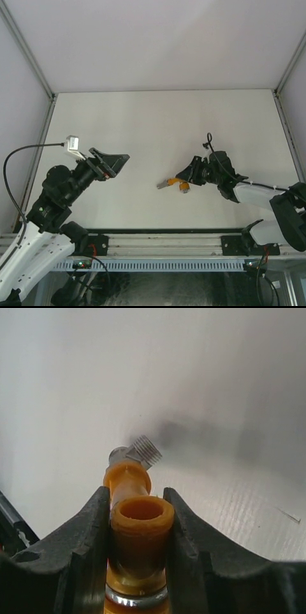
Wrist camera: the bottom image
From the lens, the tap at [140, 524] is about 11 cm away.
